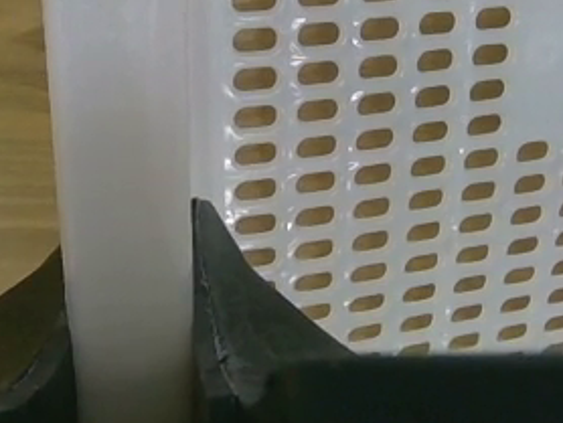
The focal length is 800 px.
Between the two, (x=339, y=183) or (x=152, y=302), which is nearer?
(x=152, y=302)

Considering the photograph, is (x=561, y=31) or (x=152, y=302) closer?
(x=152, y=302)

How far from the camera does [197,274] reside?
105 millimetres

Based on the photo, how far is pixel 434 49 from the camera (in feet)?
0.664

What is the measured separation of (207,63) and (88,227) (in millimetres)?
103

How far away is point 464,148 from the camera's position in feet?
0.706

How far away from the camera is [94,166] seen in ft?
0.279

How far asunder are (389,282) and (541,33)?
7.6 cm

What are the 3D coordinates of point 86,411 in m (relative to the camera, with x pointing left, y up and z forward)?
(0.021, -0.021, 0.087)

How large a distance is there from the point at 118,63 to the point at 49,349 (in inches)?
1.19

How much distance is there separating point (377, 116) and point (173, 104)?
0.123 metres

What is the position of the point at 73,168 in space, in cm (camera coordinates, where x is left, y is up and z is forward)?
(2.2, 0.5, 8.4)

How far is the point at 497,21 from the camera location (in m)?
0.204

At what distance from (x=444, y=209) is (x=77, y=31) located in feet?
0.508

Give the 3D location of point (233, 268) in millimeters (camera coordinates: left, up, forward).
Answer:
(7, -7, 108)

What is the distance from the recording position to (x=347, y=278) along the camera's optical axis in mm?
220

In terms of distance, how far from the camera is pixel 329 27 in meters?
0.191

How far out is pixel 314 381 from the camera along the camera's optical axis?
1.37 inches

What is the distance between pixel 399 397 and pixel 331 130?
16.9cm

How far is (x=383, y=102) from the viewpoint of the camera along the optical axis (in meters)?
0.203
